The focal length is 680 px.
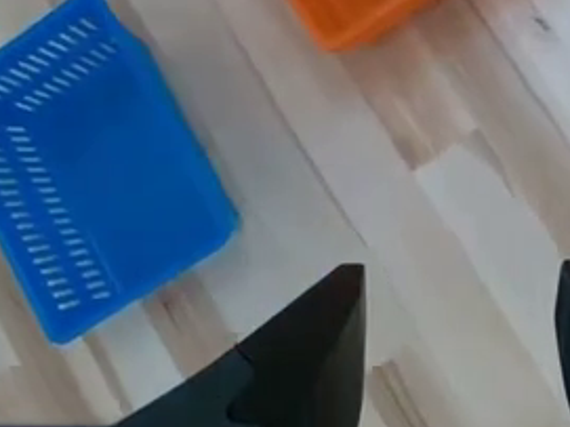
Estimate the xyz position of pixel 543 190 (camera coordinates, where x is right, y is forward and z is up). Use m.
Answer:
(0.139, 0.347, 0.012)

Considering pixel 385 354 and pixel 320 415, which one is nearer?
pixel 320 415

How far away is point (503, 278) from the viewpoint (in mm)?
355

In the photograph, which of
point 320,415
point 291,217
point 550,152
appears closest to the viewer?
point 320,415

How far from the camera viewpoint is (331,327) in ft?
0.263

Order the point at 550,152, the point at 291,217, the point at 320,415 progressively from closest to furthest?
the point at 320,415 < the point at 550,152 < the point at 291,217

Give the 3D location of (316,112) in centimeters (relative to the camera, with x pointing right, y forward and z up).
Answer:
(1.9, 38.7, 5.8)

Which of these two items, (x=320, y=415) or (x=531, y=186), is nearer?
(x=320, y=415)

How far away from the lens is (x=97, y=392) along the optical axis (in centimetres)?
43.4

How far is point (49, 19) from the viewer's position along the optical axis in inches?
14.64

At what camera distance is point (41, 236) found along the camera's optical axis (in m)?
0.403

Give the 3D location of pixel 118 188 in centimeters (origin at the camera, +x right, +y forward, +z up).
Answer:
(-9.7, 42.5, 1.6)

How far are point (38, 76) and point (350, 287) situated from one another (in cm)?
36.2

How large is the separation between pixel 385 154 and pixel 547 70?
10.0 cm

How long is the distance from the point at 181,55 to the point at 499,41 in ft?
0.614

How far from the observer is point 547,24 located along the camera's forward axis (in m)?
0.344

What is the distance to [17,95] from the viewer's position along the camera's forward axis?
0.419m

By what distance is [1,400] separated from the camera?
1.494 ft

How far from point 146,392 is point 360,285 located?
35.3cm

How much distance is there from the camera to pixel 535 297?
13.77 inches

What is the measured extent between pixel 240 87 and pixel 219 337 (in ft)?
0.480

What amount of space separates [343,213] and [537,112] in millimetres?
121

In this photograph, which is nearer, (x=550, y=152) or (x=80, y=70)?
(x=550, y=152)
